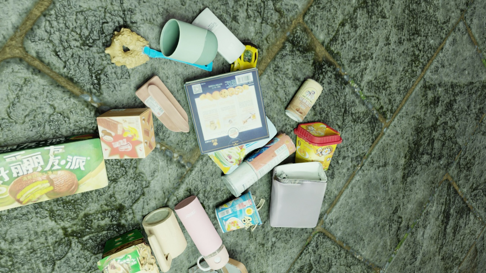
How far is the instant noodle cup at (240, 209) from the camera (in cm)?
95.5
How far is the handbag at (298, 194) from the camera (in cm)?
100.2
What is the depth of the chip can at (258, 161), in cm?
96.8
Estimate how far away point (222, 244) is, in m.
0.971
